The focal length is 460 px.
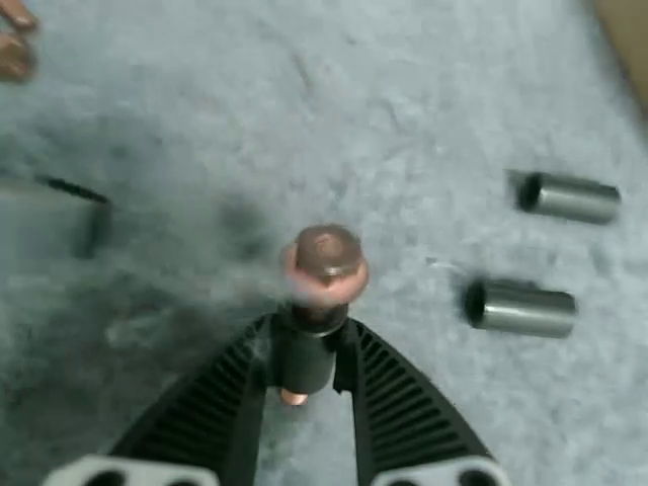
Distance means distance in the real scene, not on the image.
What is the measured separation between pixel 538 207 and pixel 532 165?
30mm

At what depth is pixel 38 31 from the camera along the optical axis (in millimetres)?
190

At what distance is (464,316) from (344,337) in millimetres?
73

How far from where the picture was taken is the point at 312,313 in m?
0.102

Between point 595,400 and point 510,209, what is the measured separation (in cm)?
7.9

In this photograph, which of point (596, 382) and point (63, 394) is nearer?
point (63, 394)

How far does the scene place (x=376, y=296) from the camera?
167 millimetres

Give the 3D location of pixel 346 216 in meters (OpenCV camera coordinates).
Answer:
(0.004, -0.011, 0.179)

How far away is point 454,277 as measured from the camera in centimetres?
17.6

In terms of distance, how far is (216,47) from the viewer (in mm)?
203

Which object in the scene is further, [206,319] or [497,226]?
[497,226]

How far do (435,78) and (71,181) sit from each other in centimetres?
16.2

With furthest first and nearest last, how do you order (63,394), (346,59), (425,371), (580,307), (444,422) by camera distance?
1. (346,59)
2. (580,307)
3. (425,371)
4. (63,394)
5. (444,422)

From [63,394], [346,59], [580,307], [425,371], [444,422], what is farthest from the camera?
[346,59]

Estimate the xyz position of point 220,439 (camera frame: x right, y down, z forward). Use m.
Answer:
(-0.021, 0.035, 0.083)

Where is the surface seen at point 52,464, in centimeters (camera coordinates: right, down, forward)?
(-8.1, 6.3, 13.0)

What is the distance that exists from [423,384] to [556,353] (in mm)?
98

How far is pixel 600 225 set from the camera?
198 mm

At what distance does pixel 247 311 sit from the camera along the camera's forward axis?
0.157 m

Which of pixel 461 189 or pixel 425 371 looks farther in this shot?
pixel 461 189

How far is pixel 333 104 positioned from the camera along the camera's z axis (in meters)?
0.200

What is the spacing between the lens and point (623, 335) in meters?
0.179

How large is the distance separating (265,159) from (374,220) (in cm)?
5.0
